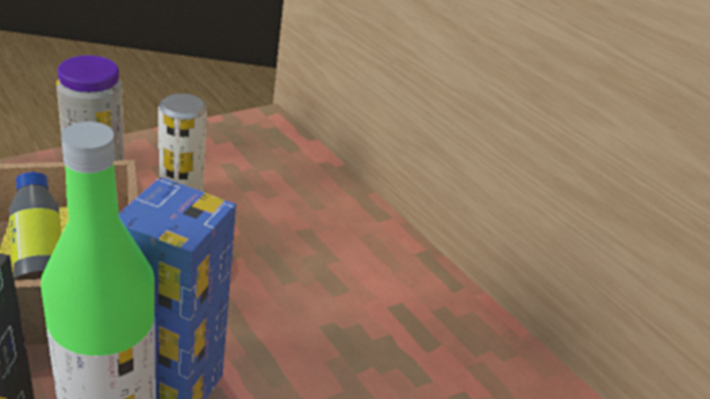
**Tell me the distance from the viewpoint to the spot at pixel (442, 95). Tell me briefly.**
821 millimetres.

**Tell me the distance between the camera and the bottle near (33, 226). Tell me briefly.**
Somewhere near 649 millimetres.

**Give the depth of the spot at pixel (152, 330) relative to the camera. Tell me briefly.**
I'd say 509 millimetres.

